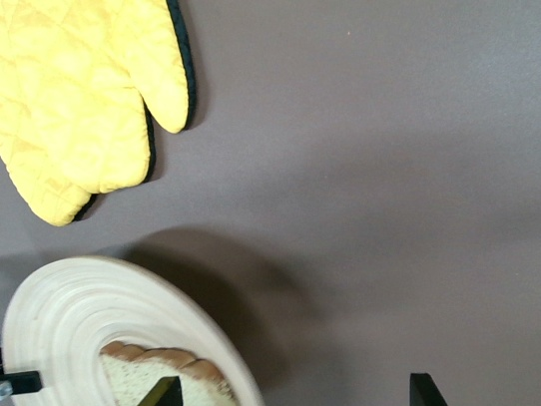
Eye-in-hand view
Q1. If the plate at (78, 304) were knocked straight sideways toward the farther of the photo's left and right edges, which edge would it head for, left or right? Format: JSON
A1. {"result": "right"}

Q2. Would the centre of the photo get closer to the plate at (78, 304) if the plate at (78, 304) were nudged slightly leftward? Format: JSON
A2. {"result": "no"}

